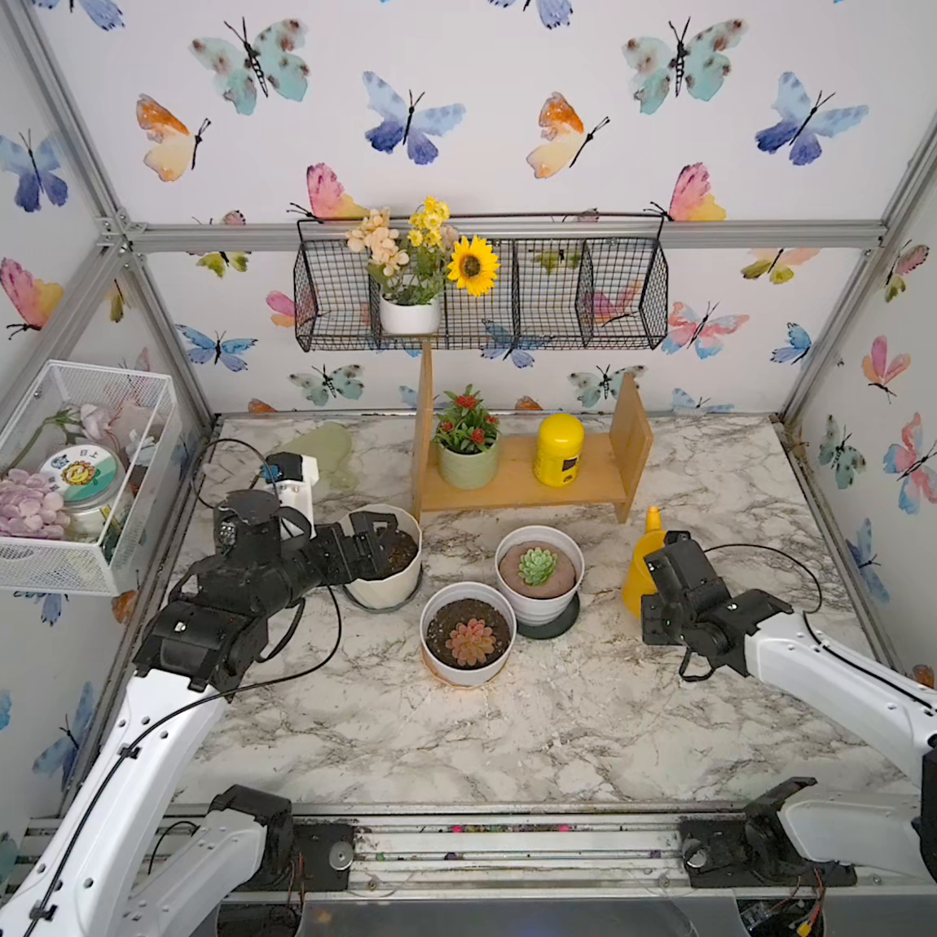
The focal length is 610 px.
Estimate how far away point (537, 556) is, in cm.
89.7
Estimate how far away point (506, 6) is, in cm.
75.1
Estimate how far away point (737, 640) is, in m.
0.602
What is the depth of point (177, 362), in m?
1.123
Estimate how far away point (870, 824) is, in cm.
53.6
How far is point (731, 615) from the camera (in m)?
0.622
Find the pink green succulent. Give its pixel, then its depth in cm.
(469, 642), 82.4 cm
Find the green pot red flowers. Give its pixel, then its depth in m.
(467, 434), 0.938 m
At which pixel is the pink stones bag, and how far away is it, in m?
(15, 502), 0.606 m
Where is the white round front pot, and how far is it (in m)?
(468, 627), 0.834 m
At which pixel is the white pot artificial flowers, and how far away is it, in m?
(415, 266), 0.885 m
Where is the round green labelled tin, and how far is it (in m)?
(81, 474), 0.667 m
